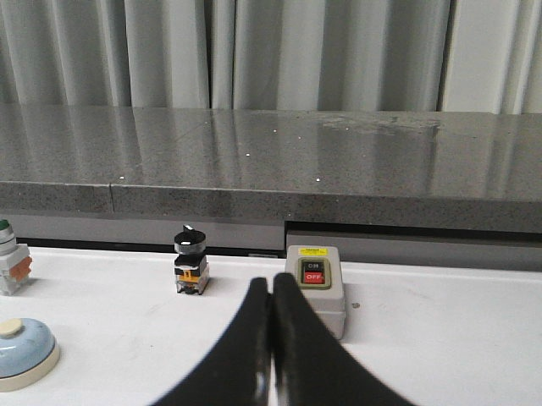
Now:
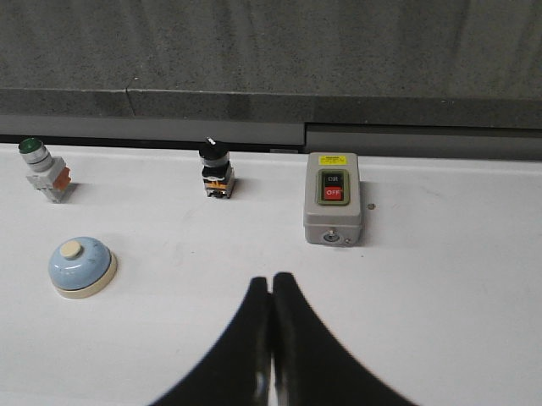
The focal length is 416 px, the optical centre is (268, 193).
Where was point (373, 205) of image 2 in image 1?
[357, 304]
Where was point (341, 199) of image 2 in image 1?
[322, 282]
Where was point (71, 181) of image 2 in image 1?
[31, 274]
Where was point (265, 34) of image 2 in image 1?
[249, 154]
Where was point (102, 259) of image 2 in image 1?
[43, 342]
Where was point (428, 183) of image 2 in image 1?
[414, 286]
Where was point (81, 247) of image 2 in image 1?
[22, 326]
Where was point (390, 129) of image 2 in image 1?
[370, 232]
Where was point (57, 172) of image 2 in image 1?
[17, 259]
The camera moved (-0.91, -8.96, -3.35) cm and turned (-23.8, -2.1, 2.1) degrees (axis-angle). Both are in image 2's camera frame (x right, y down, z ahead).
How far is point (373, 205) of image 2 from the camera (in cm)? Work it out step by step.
Same point in image 1: (357, 304)
Lens distortion: small
With the camera's turn undone = (357, 304) rotated by (23.8, 2.1, -2.1) degrees = (372, 125)
Disparity in y = 125 − 205 = -80 px
Pixels from centre = 125 − 193 = -68 px
Depth = (focal length × move down − pixels from centre × move ahead) ÷ disparity = (416 × (-8.96) − (-68) × (-3.35)) ÷ (-80) = (-3727.36 − 227.8) ÷ (-80) = -3955.16 ÷ (-80) = 49.4 cm
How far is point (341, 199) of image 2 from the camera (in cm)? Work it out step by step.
Same point in image 1: (322, 282)
Lens distortion: small
With the camera's turn undone = (322, 282) rotated by (23.8, 2.1, -2.1) degrees = (338, 104)
Disparity in y = 104 − 199 = -95 px
Pixels from centre = 104 − 193 = -89 px
Depth = (focal length × move down − pixels from centre × move ahead) ÷ disparity = (416 × (-8.96) − (-89) × (-3.35)) ÷ (-95) = (-3727.36 − 298.15) ÷ (-95) = -4025.51 ÷ (-95) = 42.4 cm
